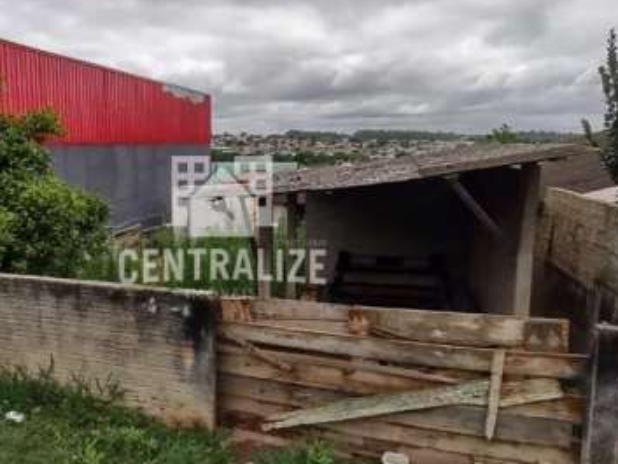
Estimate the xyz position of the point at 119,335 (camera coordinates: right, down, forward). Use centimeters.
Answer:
(-145, 78, 329)

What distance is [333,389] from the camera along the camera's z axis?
3.26 metres

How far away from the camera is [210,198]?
9277 mm

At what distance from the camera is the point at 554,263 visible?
692cm

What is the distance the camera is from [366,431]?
3.25 meters

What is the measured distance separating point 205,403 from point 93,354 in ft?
3.19

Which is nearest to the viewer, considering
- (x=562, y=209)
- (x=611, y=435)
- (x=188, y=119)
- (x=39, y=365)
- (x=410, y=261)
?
(x=611, y=435)

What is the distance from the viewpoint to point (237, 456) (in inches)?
125

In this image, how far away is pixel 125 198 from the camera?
36.6ft

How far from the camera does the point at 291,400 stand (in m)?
3.32

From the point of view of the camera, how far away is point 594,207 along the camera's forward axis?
5.79 meters

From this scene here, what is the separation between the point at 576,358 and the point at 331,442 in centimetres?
158

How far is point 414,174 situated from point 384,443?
248cm

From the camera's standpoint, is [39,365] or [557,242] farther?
[557,242]

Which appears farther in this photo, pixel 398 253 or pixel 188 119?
pixel 188 119

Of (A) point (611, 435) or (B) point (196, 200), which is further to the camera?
(B) point (196, 200)

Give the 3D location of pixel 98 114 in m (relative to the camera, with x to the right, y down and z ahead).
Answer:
(-4.97, -2.77, 10.04)

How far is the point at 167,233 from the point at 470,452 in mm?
8434

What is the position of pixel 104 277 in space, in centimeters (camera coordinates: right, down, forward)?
(-257, 57, 536)

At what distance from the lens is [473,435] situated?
10.3ft

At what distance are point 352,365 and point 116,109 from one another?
32.6 feet

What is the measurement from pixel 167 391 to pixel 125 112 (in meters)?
9.69

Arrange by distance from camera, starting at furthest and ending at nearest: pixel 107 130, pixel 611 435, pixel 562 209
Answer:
pixel 107 130
pixel 562 209
pixel 611 435
